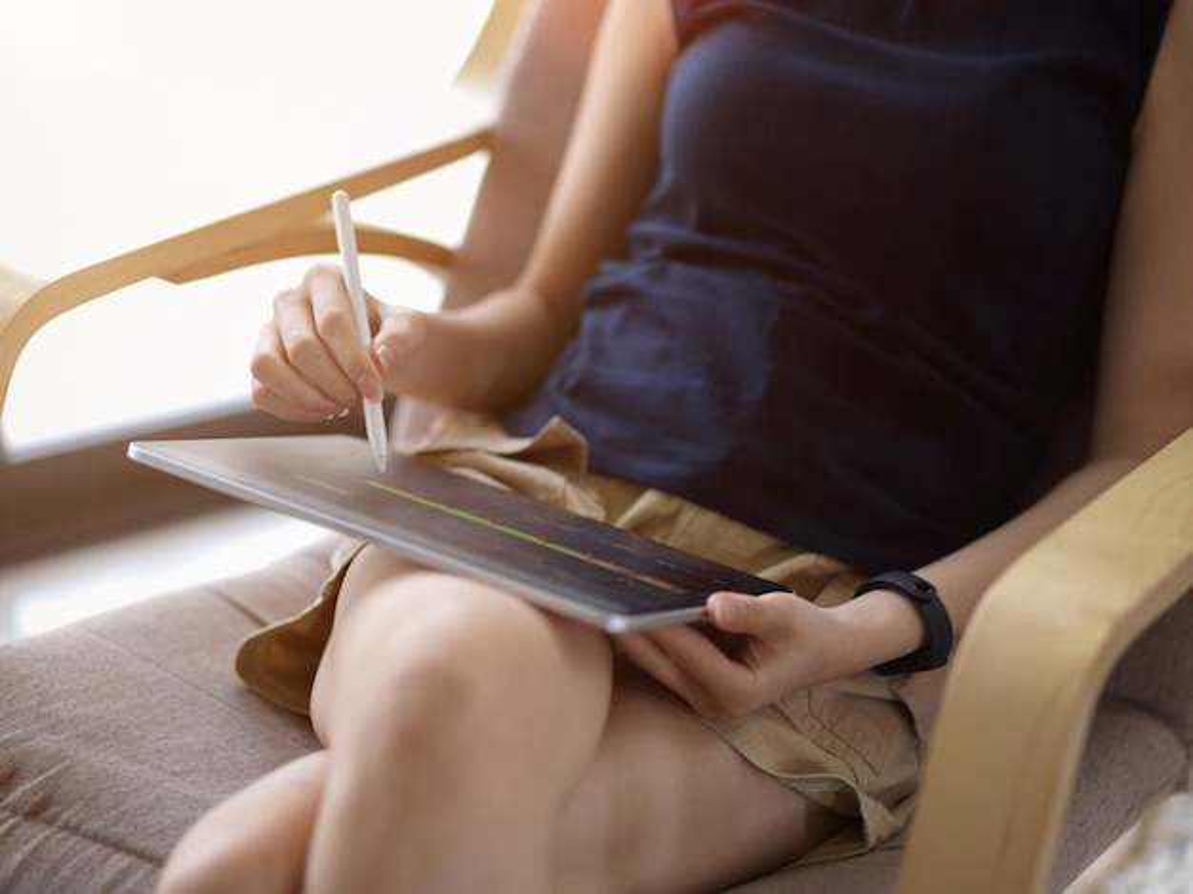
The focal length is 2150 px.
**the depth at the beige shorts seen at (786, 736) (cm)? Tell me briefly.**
96.2 cm.

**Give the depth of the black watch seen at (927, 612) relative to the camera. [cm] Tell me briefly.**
About 96.5 cm from the camera.

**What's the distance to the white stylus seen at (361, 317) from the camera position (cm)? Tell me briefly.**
It's 101.2 cm away.

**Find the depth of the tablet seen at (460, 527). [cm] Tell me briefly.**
It's about 91.1 cm away.

